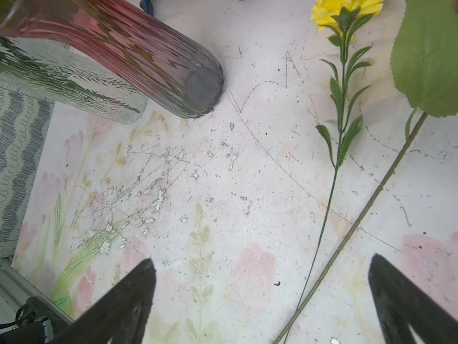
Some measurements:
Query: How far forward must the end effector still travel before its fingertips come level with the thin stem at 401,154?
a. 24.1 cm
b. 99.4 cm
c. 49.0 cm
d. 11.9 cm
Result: d. 11.9 cm
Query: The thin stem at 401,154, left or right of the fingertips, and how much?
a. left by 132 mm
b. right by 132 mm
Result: b. right by 132 mm
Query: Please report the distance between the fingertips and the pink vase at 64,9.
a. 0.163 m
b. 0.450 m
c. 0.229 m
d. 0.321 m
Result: c. 0.229 m
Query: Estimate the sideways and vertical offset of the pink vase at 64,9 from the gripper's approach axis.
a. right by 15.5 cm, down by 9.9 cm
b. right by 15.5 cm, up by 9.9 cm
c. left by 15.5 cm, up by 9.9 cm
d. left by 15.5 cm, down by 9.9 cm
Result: c. left by 15.5 cm, up by 9.9 cm
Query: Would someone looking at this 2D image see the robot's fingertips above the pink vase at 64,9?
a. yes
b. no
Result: b. no
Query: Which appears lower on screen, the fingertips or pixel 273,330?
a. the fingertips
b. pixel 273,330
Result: b. pixel 273,330
